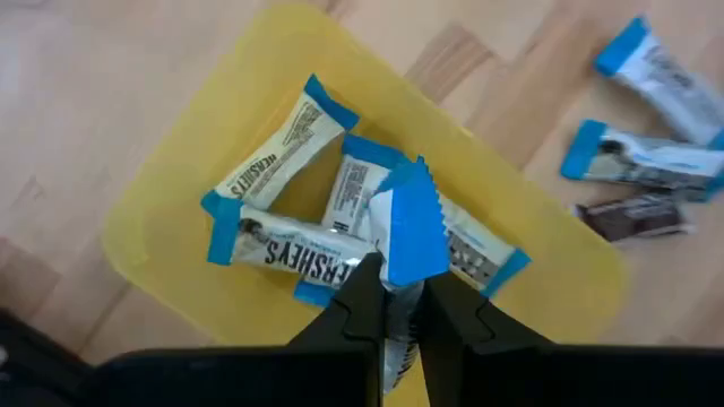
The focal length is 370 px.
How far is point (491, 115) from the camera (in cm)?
21.1
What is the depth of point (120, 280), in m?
0.21
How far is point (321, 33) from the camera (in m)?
0.20
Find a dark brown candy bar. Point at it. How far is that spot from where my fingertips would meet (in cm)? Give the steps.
Where the fingertips would meet: at (399, 271), depth ~ 11.0 cm
Dark brown candy bar: at (645, 215), depth ~ 20.8 cm
Ahead = object depth - fingertip depth = 20.8 - 11.0 = 9.8 cm
Right of the fingertips ~ 15.0 cm
Down from the fingertips ~ -1.4 cm
Total distance = sqrt(ahead**2 + right**2 + down**2) = sqrt(9.8**2 + 15.0**2 + (-1.4)**2) = 18.0 cm
